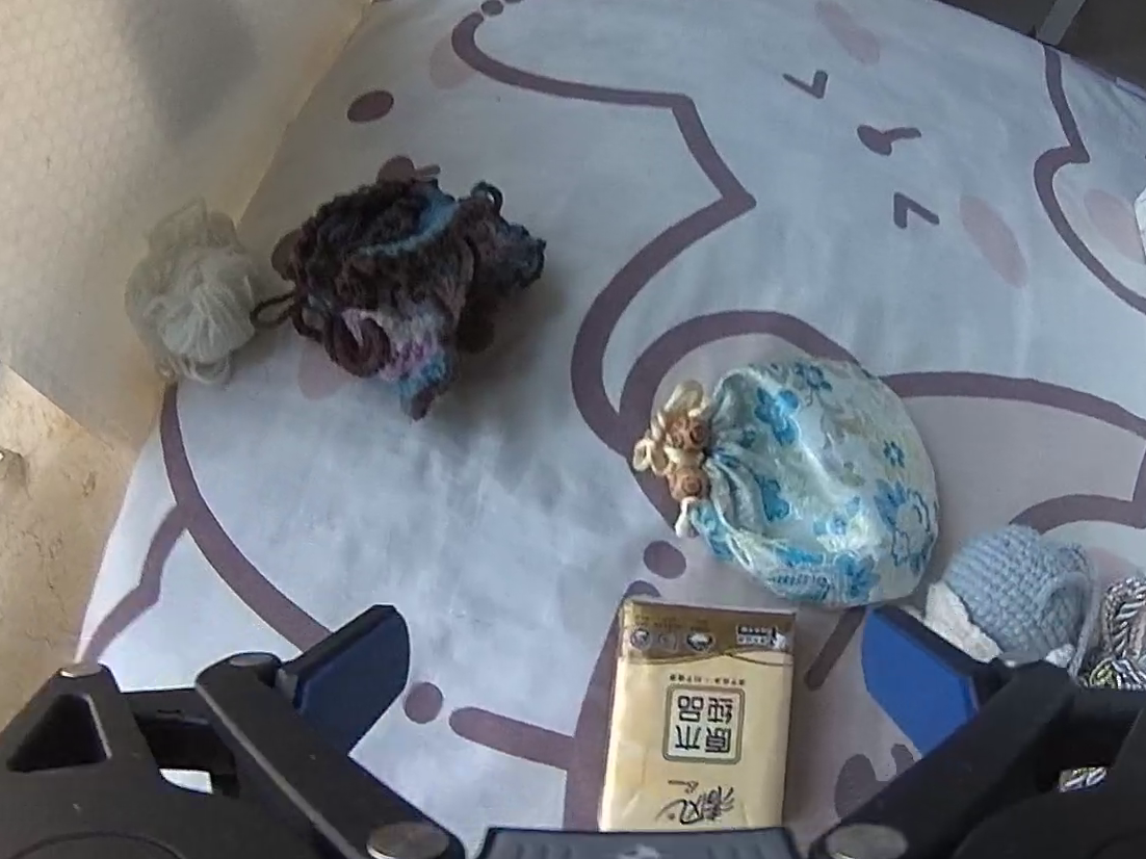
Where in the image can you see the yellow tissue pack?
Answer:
column 700, row 718
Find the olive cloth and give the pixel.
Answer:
Not in frame
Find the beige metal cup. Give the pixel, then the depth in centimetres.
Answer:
No beige metal cup visible
